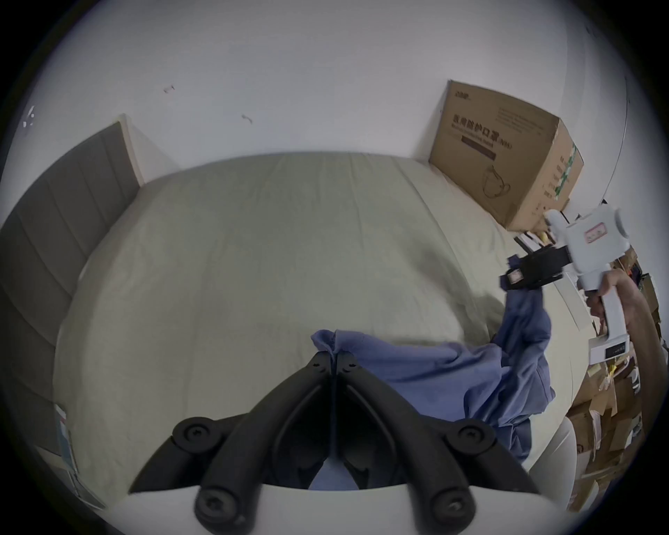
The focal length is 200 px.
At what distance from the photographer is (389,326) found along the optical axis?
0.928 feet

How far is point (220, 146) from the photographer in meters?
0.648

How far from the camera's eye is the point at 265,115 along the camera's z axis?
0.611 m

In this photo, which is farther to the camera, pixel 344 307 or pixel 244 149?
pixel 244 149

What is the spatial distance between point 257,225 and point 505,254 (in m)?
0.675

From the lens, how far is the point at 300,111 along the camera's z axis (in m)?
0.635

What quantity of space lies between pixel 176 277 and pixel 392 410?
40.2 cm

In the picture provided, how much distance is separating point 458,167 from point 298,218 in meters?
0.818

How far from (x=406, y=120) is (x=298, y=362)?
3.439 ft

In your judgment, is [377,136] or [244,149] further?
[377,136]

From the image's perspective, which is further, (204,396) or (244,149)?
(244,149)

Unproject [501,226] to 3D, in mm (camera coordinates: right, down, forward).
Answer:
(627, -158, 562)

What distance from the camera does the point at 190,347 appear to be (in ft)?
0.738

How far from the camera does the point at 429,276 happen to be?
35.4 centimetres

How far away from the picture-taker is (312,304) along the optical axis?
296 millimetres

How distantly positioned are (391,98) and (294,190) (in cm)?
66.7

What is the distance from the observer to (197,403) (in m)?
0.177

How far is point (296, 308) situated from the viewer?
0.289m

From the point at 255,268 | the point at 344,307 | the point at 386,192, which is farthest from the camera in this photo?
the point at 386,192

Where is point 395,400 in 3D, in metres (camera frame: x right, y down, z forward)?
(0.023, 0.051, 0.063)

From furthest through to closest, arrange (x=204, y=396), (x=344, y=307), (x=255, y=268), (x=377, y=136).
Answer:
(x=377, y=136) → (x=255, y=268) → (x=344, y=307) → (x=204, y=396)

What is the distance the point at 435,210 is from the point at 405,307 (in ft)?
1.232

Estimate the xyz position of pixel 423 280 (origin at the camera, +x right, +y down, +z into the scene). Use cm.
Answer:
(16.6, 2.3, 34.6)
